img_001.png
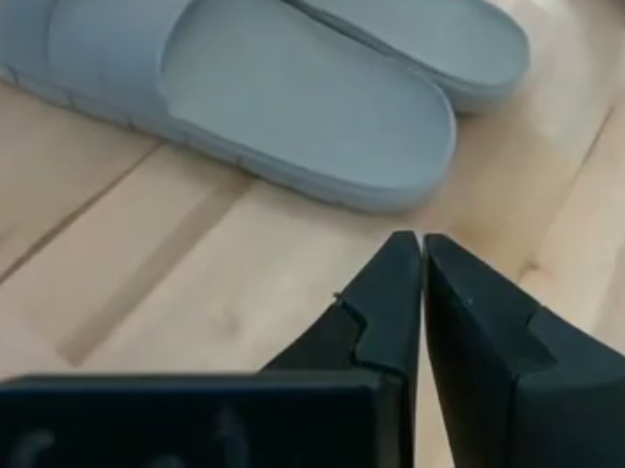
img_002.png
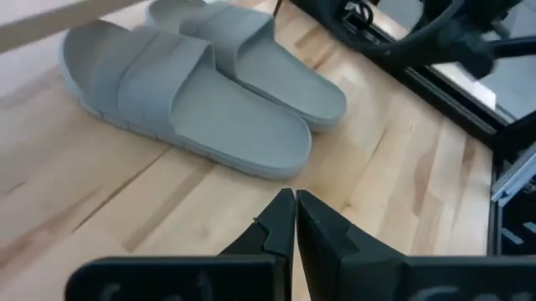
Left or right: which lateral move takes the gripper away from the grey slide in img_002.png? right
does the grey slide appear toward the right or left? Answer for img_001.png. left
